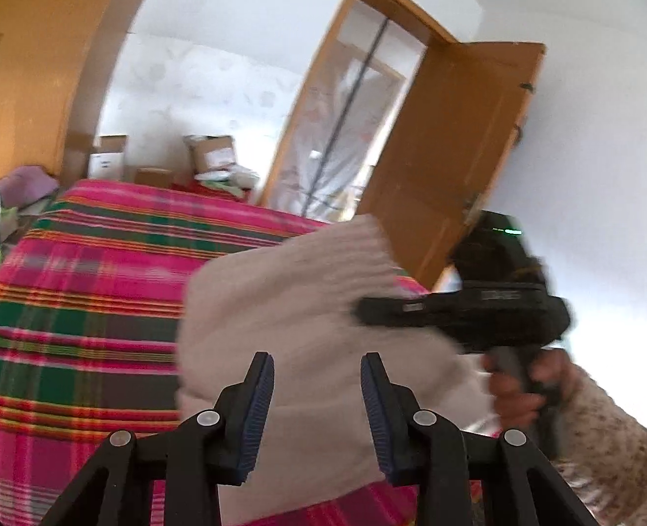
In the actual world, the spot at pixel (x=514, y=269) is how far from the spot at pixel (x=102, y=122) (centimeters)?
It's about 161.7 cm.
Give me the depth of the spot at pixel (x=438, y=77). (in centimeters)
167.7 cm or so.
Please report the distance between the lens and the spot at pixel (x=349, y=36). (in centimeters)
That's 160.3 cm.
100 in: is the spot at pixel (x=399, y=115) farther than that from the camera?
No
